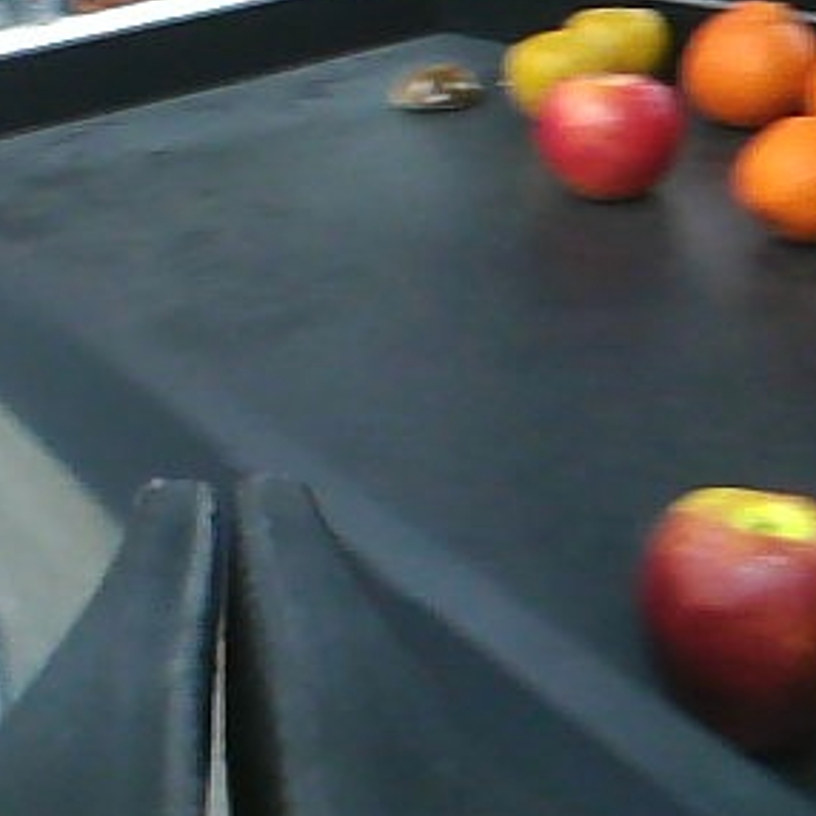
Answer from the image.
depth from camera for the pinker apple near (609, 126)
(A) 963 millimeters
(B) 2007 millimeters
A

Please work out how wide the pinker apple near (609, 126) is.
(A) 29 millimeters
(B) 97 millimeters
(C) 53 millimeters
B

